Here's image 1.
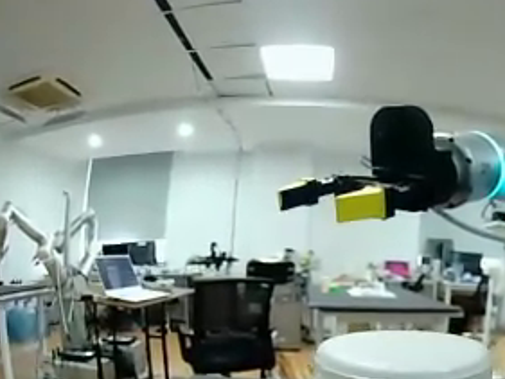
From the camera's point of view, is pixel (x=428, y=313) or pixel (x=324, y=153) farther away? pixel (x=324, y=153)
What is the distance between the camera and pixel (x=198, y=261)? 3.40 m
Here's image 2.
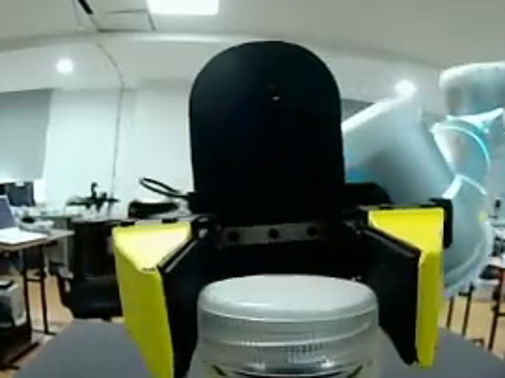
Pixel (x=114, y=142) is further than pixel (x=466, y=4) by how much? 1.64 m
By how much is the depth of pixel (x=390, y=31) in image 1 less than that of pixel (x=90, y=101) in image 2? 1.69 m
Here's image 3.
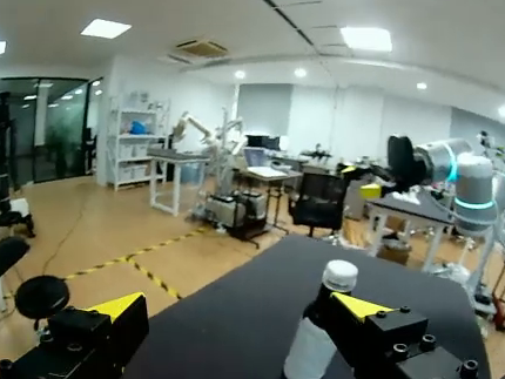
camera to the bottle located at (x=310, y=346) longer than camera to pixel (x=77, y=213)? nope
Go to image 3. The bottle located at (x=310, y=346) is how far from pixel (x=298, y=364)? 0.04 m
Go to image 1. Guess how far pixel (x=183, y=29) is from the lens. 2.27 m
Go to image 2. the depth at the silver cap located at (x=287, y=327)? 0.08 m
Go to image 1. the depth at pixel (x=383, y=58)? 2.38 m
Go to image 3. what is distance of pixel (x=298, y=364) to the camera 0.27 m
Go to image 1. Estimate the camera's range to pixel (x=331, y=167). 3.99 m
